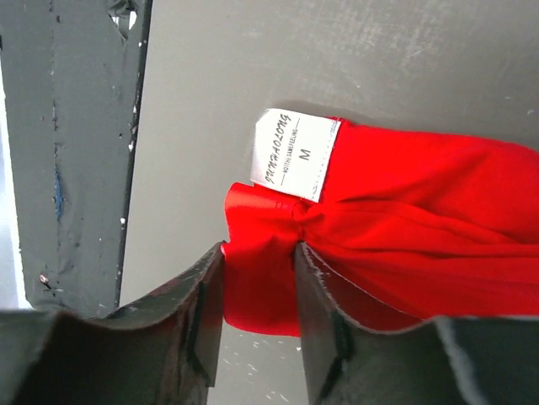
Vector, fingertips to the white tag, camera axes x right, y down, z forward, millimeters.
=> (14, -44, -22)
